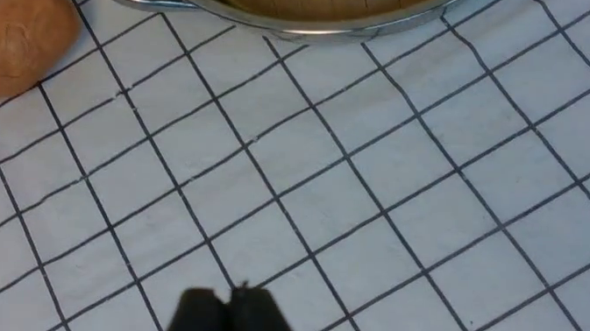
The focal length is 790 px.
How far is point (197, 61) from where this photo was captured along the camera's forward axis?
1.655 ft

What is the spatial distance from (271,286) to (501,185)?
0.138 meters

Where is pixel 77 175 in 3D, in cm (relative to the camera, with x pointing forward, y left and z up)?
(48.5, 13.6, -0.6)

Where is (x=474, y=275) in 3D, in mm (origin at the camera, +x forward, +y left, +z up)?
(430, -94, -58)

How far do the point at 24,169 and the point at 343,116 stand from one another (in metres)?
0.204

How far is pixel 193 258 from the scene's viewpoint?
456mm

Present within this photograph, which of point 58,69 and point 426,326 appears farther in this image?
point 58,69

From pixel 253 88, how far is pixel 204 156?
0.053 m

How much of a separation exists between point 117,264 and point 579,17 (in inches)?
11.96

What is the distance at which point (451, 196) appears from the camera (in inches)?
17.66

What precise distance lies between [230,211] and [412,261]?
10.7 centimetres

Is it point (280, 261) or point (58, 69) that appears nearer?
point (280, 261)

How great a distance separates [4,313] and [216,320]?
0.395 metres

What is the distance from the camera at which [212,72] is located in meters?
0.500

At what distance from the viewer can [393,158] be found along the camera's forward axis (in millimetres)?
460

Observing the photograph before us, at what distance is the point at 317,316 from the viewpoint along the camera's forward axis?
1.426ft

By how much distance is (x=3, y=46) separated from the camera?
46.7 cm

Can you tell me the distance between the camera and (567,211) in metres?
0.437

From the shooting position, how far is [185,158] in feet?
1.575

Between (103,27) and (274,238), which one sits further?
(103,27)

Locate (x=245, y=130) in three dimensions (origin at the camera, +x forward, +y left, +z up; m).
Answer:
(0.480, 0.030, 0.021)
